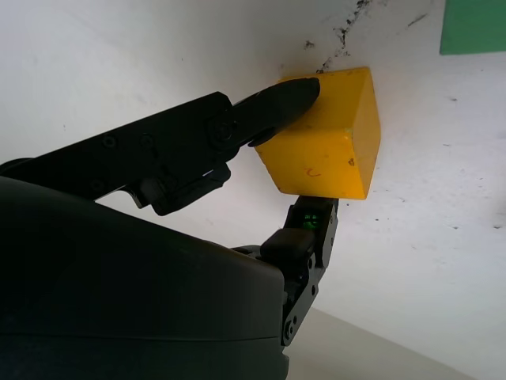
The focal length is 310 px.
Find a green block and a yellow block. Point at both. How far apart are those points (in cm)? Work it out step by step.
Green block: at (474, 23), depth ≈ 7.5 cm
Yellow block: at (331, 142), depth ≈ 13.1 cm
Offset across the image ≈ 3.0 cm
Depth offset = 13.1 - 7.5 = 5.6 cm
Straight-line distance = √(offset across the image² + depth offset²) = √(3.0² + 5.6²) = 6.4 cm
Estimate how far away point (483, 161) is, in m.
0.168
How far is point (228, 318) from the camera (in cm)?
7.5
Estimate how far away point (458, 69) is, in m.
0.131
